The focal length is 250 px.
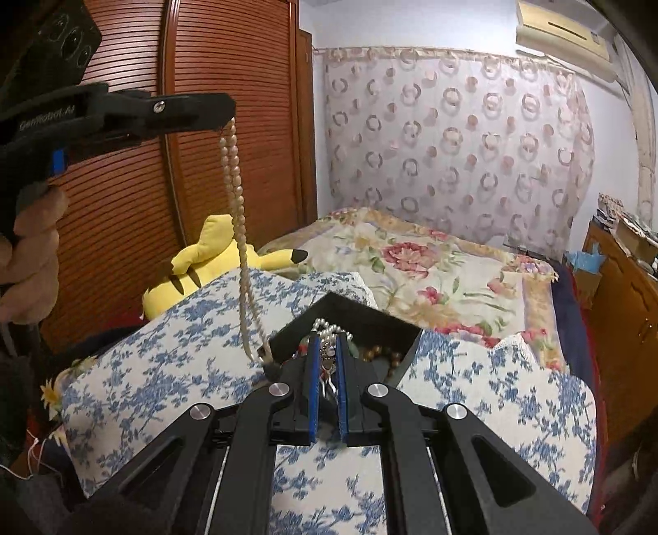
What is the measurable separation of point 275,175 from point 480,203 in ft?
5.023

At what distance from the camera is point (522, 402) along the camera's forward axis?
0.681ft

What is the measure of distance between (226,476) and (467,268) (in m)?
1.166

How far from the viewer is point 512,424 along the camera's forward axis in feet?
0.619

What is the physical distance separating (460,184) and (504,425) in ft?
6.317

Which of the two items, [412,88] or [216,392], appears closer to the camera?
[216,392]

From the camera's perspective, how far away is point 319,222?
1.385 meters

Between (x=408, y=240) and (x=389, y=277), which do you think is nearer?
(x=389, y=277)

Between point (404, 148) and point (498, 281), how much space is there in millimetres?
1373

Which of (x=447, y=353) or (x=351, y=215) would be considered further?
(x=351, y=215)

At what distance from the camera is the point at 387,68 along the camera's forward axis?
1.478m

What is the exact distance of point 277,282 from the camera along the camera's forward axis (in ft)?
1.471

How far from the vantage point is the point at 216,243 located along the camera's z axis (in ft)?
2.230

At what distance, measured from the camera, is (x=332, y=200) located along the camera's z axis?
7.797 ft

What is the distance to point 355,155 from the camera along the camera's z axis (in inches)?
79.98

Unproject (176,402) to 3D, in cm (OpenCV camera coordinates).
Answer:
(-18.4, 15.2, 24.0)

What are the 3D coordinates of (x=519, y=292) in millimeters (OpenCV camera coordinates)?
(794, 61, 829)
